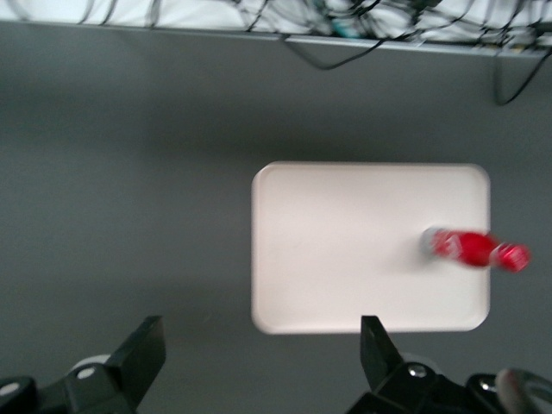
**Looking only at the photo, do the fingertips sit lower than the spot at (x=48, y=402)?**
No.

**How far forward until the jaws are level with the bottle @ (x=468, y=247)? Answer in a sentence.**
Along the gripper's pointing direction, the bottle @ (x=468, y=247) lies ahead of the fingertips by 28.2 centimetres.

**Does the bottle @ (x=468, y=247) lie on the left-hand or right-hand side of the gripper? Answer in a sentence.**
The lateral correction needed for the bottle @ (x=468, y=247) is to the right.

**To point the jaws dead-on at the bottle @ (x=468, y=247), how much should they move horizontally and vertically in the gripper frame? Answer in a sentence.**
The sideways and vertical offset from the gripper's axis to the bottle @ (x=468, y=247) is 25.9 centimetres to the right and 3.7 centimetres down.

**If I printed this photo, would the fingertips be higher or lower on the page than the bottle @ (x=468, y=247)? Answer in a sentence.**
The fingertips are lower in the photo.

